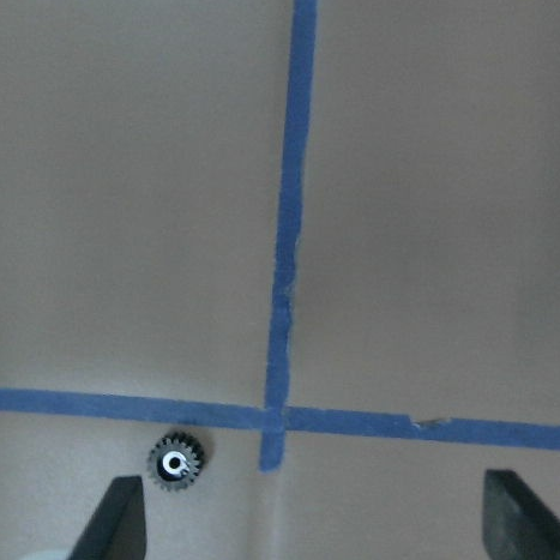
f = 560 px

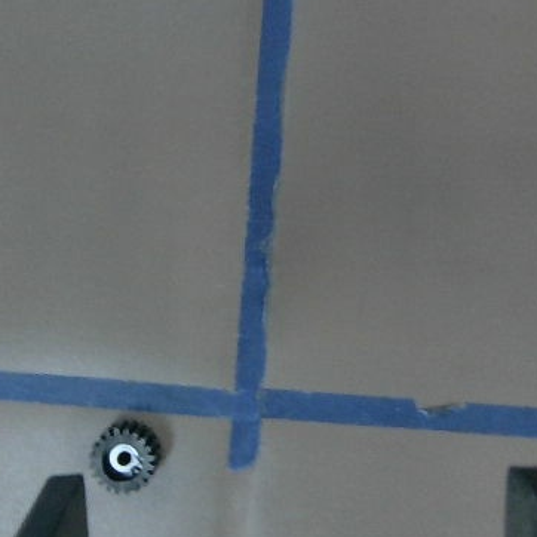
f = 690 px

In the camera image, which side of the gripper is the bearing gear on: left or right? Left.
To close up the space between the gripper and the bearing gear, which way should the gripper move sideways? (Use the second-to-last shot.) Left.
